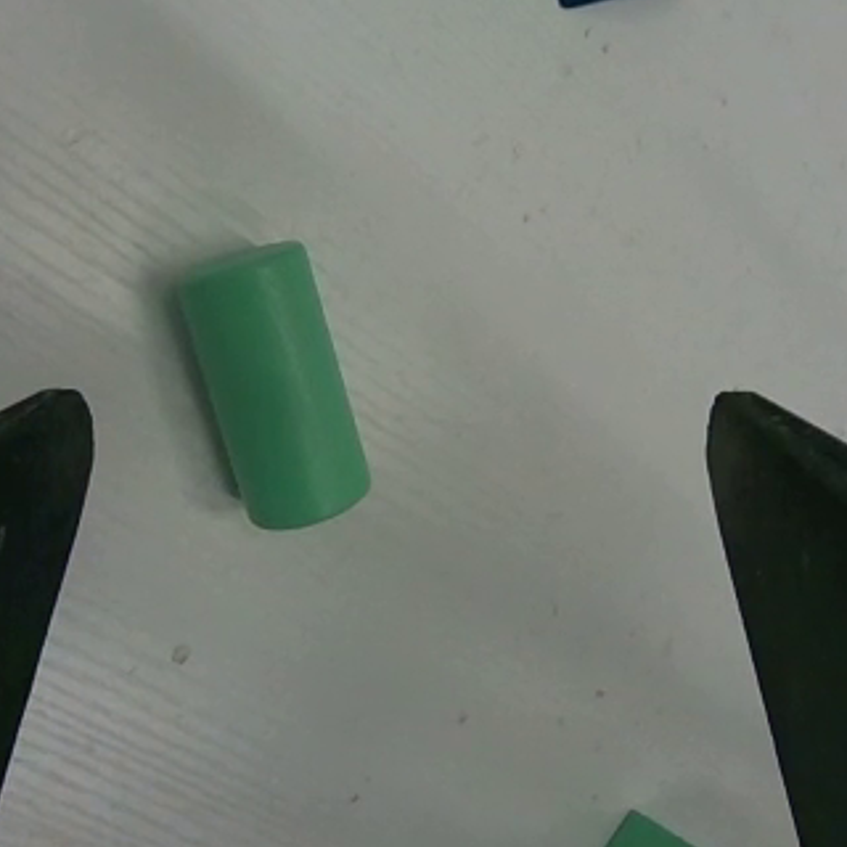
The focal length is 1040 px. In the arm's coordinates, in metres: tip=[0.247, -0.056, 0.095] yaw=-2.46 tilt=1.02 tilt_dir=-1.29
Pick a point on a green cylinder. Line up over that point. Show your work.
Green cylinder: at (255, 318)
Going straight down, the gripper lands at: (165, 423)
Offset right in the image ≈ 0.010 m
Offset up in the image ≈ 0.023 m
Image right, in the arm's axes = (cos(yaw), sin(yaw)) = (cos(-2.46), sin(-2.46)) = (-0.777, -0.630)
Image up, in the arm's axes = (-sin(yaw), cos(yaw)) = (0.630, -0.777)
Move = offset right × image right + offset up × image up = 0.010 × (-0.777, -0.630) + 0.023 × (0.630, -0.777) = (0.007, -0.024) m
New position = tip + move = (0.247, -0.056) + (0.007, -0.024) = (0.254, -0.080) m
Length of the move = √(0.007² + (-0.024)²) = 0.025 m
Lined up before the move (within 0.02 m)? 0.025 ≥ 0.02, so no
